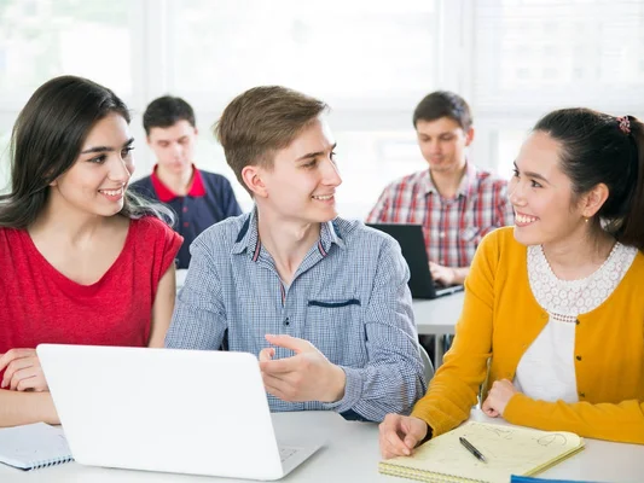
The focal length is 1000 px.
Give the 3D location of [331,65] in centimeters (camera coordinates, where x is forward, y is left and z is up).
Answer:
(541, -5, 95)

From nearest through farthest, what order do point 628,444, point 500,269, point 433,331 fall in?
1. point 628,444
2. point 500,269
3. point 433,331

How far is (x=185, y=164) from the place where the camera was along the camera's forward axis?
462 cm

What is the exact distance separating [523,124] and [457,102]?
3.10 feet

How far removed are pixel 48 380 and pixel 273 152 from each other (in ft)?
2.49

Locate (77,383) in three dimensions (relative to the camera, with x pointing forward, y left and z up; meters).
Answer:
(1.64, 0.40, -0.23)

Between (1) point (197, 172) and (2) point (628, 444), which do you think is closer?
(2) point (628, 444)

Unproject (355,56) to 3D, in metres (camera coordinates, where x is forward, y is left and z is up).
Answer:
(5.39, -0.18, 1.00)

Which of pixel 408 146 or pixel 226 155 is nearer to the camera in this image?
pixel 226 155

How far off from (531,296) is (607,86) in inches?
131

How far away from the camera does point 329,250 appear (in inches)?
86.5

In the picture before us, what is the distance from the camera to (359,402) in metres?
1.90

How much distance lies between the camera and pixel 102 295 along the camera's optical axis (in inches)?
91.9

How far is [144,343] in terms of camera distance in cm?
239

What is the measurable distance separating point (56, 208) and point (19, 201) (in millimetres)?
90

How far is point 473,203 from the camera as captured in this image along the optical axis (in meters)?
4.39

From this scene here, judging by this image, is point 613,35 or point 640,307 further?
point 613,35

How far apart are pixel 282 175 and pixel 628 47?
3.54 metres

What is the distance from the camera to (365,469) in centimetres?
169

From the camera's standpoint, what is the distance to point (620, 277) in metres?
2.14

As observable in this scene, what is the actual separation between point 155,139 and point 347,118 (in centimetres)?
123

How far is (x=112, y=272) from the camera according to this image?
2.35 m

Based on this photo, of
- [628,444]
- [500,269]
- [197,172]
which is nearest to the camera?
[628,444]
